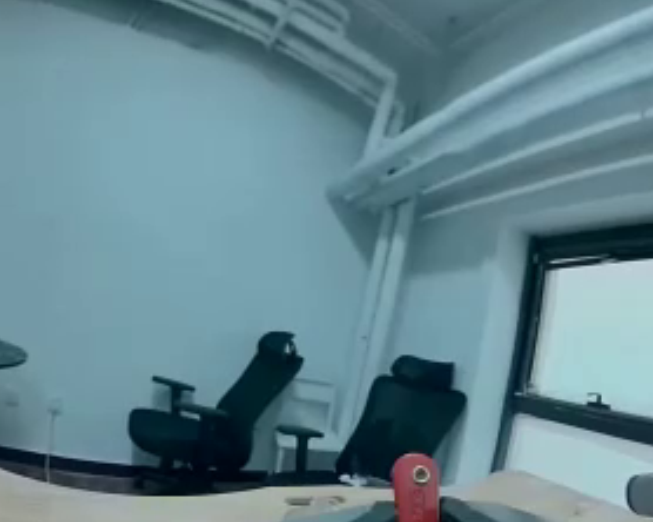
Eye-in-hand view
Can you tell if the spot at column 339, row 208 is closer to the camera than the spot at column 475, row 283?
No.
In this picture, how far from the camera is the spot at column 330, row 288? No need to be exact.
About 234 centimeters.
Please determine whether the spot at column 259, row 78 is closer to the camera than the spot at column 128, row 332.
No.
Checking: how far is the spot at column 196, row 318 from my camera right now? No need to be exact.
About 198 centimeters.
i need the depth for the spot at column 327, row 238
No need to be exact.
About 239 centimeters.
